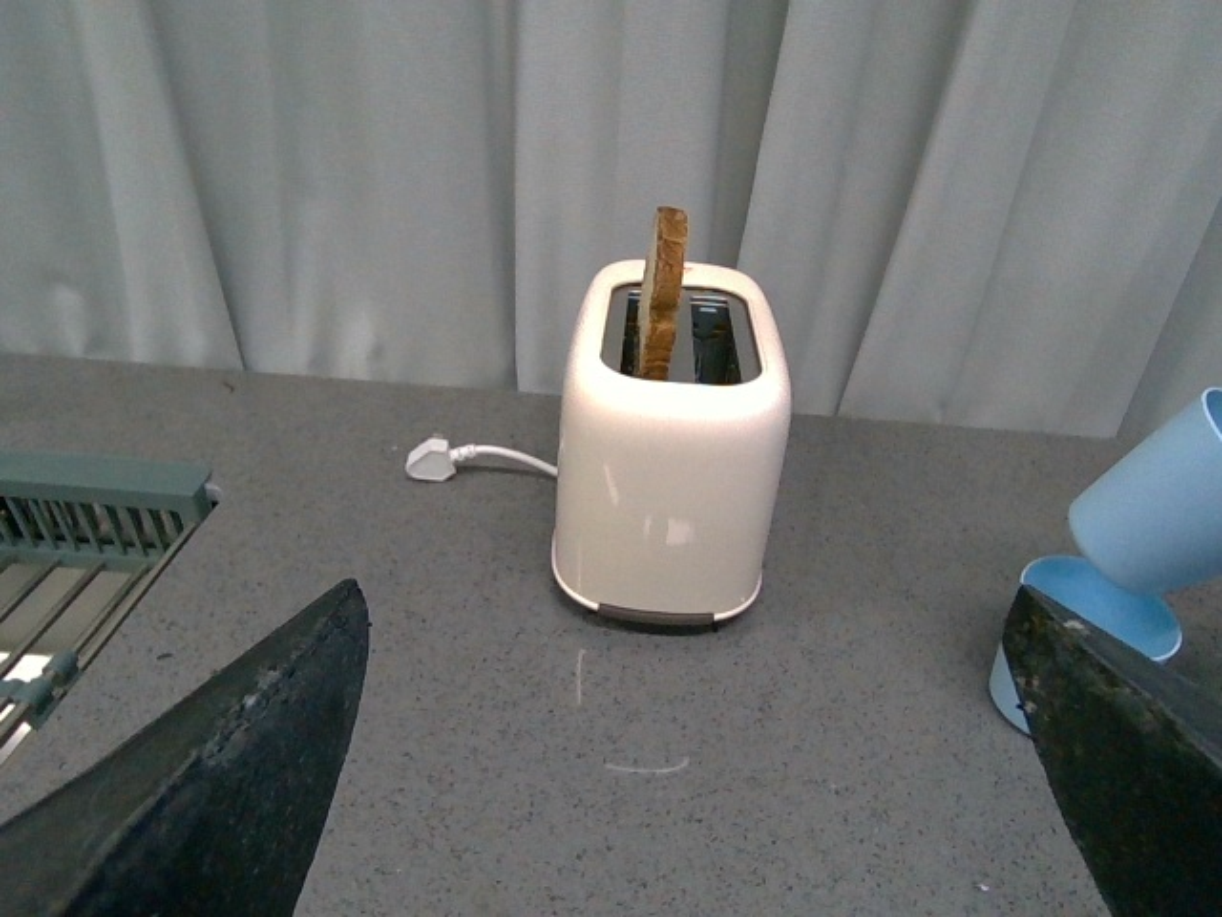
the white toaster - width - 12.5 centimeters
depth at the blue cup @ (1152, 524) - 36.5 centimeters
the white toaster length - 24.8 centimeters
